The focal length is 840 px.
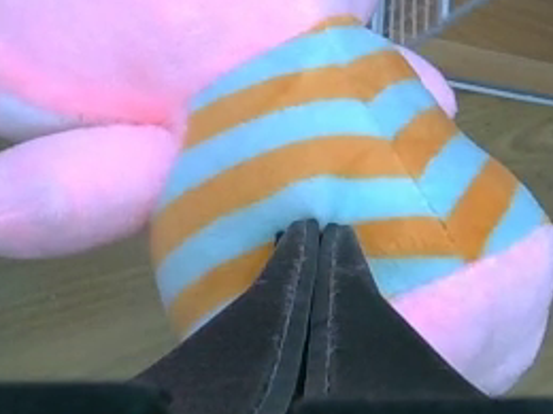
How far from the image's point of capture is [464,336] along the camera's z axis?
155mm

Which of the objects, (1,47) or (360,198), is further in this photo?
(1,47)

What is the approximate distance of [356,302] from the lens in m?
0.102

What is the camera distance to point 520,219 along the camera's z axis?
0.162m

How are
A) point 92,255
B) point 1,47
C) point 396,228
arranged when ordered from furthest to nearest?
point 92,255, point 1,47, point 396,228

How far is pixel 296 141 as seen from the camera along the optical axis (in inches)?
6.16

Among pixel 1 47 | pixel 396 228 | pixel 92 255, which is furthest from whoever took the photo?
pixel 92 255

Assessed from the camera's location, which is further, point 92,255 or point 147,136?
point 92,255

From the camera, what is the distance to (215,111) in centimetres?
16.5

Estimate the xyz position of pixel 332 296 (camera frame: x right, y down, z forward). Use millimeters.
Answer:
(7, 11, 105)

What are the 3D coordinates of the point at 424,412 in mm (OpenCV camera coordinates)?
(6, 8, 33)

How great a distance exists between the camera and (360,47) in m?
0.168

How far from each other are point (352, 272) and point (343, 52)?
0.066 metres

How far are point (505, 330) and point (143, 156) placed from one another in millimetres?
79

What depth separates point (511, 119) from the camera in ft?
1.643

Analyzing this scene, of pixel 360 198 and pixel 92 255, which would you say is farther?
pixel 92 255

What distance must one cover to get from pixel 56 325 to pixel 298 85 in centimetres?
27.5

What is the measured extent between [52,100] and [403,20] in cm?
30.8

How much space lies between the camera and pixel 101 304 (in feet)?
1.348

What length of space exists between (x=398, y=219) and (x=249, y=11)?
5.3 centimetres

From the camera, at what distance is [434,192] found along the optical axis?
0.510 ft

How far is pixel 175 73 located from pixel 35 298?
25.9 centimetres

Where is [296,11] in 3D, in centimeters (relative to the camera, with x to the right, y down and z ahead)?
(0.4, -4.0, 17.0)
